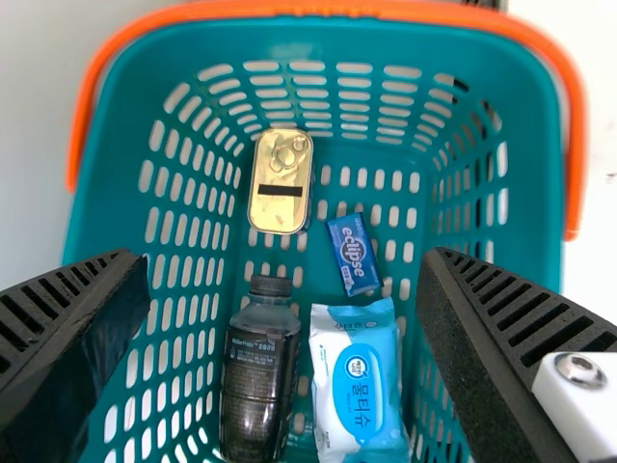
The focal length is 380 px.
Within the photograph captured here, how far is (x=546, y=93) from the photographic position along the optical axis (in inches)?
7.55

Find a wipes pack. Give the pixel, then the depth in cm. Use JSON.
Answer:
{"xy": [359, 387], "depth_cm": 32.1}

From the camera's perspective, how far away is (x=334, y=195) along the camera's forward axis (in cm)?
39.6

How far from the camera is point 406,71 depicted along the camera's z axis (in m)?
0.259

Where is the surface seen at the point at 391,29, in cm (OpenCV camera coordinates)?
(5.0, -11.7, 22.3)

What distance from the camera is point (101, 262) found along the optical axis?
0.105m

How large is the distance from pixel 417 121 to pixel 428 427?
0.834 ft

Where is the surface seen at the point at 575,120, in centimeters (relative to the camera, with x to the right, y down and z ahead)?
(13.0, -5.1, 18.1)

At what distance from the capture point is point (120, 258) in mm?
106

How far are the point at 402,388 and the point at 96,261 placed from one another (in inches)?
12.85

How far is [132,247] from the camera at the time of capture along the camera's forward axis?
0.249 meters

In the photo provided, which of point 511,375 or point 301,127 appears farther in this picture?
point 301,127

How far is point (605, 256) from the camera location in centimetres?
23.2

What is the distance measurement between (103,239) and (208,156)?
0.132m

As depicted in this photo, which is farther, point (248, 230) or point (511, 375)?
point (248, 230)

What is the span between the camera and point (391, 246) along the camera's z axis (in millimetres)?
383

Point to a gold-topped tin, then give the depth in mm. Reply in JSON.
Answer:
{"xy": [281, 182], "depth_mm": 353}

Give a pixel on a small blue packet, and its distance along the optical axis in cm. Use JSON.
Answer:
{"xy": [355, 252], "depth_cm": 36.3}

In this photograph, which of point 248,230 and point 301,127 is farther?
point 248,230

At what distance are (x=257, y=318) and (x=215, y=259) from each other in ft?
0.231
